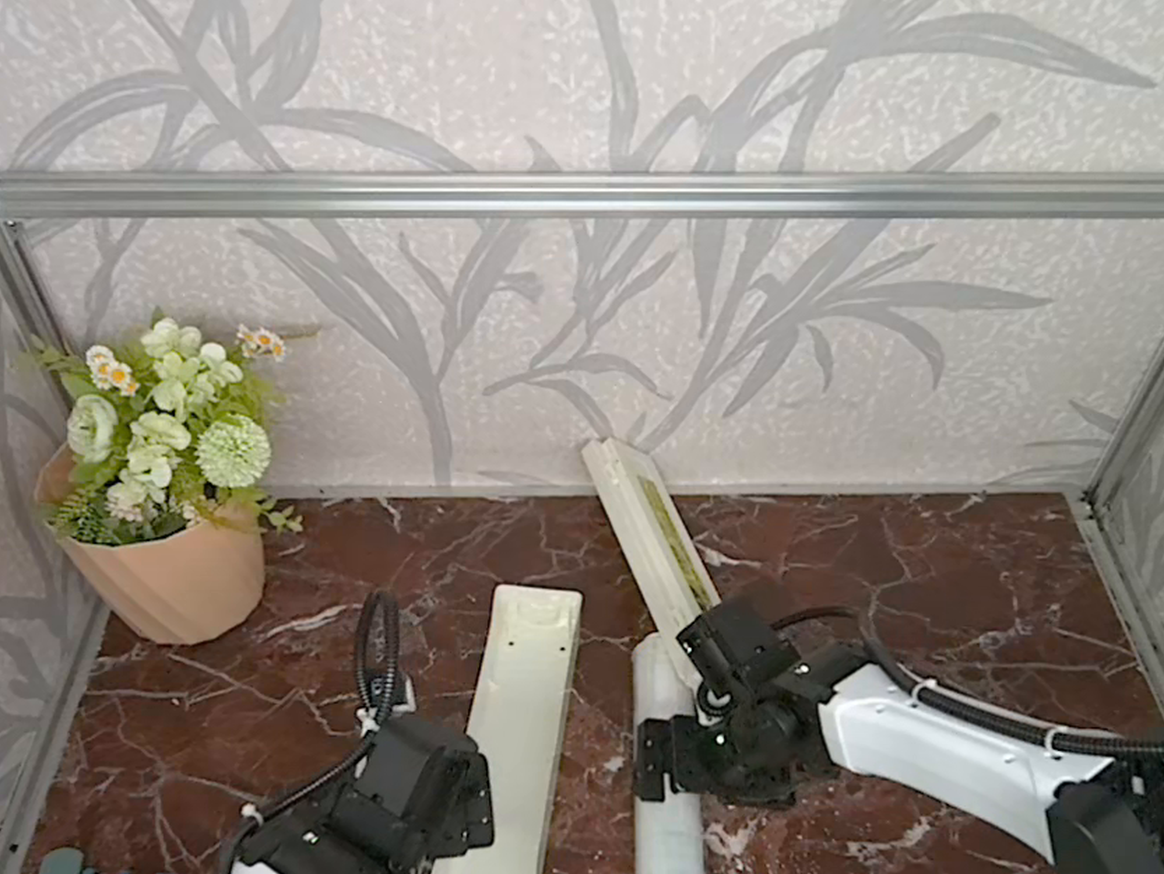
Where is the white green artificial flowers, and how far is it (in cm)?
(171, 431), 88.5 cm
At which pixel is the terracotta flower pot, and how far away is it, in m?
(189, 586), 0.980 m
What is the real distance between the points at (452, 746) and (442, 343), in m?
0.591
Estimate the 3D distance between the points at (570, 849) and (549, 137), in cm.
65.2
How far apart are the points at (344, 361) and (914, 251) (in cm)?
61.0
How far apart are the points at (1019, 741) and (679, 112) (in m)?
0.647
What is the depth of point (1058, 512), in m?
1.220
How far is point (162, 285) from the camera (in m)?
1.057
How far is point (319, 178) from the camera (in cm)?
97.7
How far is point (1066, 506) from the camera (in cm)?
123.1
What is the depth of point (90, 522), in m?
0.968
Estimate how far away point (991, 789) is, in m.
0.560
